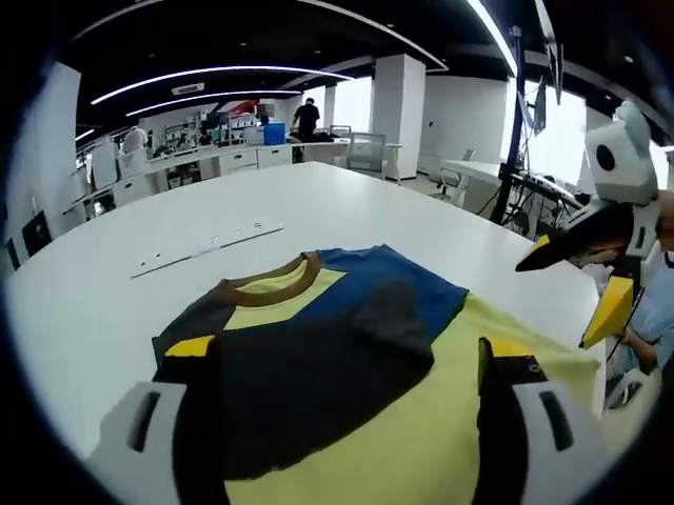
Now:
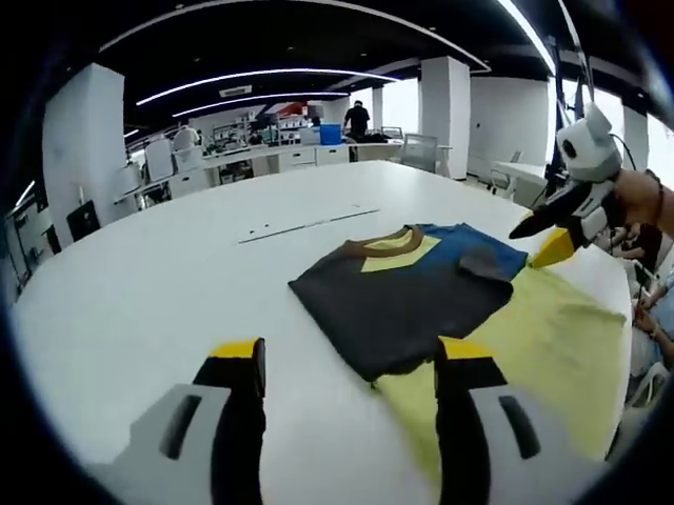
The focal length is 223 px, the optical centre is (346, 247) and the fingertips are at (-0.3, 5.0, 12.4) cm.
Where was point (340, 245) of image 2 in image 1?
[214, 286]
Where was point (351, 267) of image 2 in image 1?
[215, 322]
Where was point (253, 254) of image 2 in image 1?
[136, 293]
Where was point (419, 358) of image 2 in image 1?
[267, 463]
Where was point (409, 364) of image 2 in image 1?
[253, 469]
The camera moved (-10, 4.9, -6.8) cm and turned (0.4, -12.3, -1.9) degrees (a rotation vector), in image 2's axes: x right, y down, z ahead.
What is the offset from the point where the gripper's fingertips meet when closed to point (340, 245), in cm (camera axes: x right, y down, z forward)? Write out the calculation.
Match in image 1: (214, 286)
Lens distortion: too large to triangulate
Depth by eye ~ 33.9 cm
Right of the camera = (x - centre x) * depth / focal length = (340 - 346) * 33.9 / 223 = -0.9 cm
Down from the camera = (y - centre y) * depth / focal length = (245 - 247) * 33.9 / 223 = -0.3 cm
Offset = (right, down, depth) - fingertips = (-0.9, -0.3, 33.9) - (-0.3, 5.0, 12.4) = (-0.6, -5.3, 21.5) cm
Would the fingertips close on that exact spot? no
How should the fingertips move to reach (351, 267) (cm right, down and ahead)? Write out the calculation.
Match in image 1: (215, 322)
Lens distortion: too large to triangulate
Depth by eye ~ 28.4 cm
Right of the camera = (x - centre x) * depth / focal length = (351 - 346) * 28.4 / 223 = 0.6 cm
Down from the camera = (y - centre y) * depth / focal length = (267 - 247) * 28.4 / 223 = 2.5 cm
Offset = (right, down, depth) - fingertips = (0.6, 2.5, 28.4) - (-0.3, 5.0, 12.4) = (0.9, -2.5, 16.0) cm
Would the fingertips close on that exact spot? no
